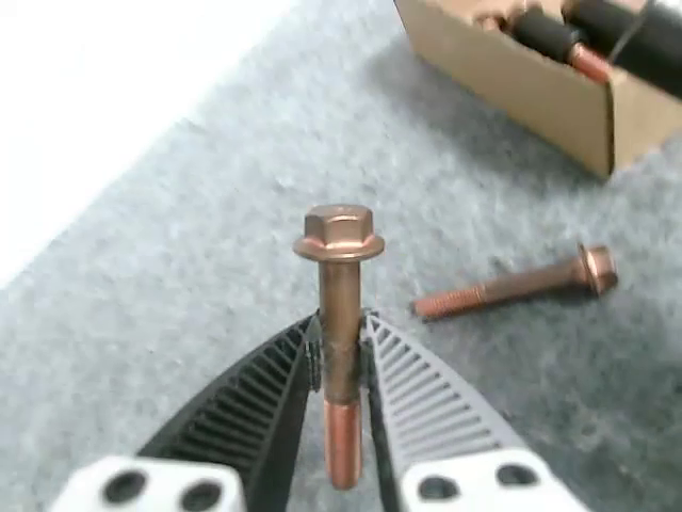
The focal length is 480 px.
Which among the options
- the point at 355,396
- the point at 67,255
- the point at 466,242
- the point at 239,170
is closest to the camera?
the point at 355,396

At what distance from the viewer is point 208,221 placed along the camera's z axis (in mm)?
320

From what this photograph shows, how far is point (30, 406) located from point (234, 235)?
16.4cm

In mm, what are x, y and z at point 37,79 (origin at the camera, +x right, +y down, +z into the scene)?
(-212, -123, 335)

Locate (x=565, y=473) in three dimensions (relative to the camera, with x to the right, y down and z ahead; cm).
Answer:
(7.4, 7.2, 15.9)

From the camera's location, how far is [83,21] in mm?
333

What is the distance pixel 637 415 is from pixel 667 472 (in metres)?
0.02

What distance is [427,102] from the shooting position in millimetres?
289

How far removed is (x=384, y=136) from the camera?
0.29 m

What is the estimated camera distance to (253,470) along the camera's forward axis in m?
0.08

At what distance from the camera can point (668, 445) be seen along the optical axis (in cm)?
15.1

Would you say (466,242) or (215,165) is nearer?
(466,242)

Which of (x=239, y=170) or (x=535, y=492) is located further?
(x=239, y=170)

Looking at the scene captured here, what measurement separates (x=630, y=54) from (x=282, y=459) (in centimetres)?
14.4

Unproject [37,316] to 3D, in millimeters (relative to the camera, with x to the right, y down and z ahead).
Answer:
(-219, 43, 347)

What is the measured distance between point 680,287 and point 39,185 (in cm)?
40.8

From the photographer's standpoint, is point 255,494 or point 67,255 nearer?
point 255,494

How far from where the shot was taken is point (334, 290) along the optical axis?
0.12 metres

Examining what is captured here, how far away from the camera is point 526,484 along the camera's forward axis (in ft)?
0.24

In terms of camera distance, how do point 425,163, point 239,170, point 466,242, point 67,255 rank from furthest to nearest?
1. point 67,255
2. point 239,170
3. point 425,163
4. point 466,242

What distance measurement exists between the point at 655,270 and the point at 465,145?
11.3 centimetres

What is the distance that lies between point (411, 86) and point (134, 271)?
0.22 metres

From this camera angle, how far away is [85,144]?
37.2 centimetres
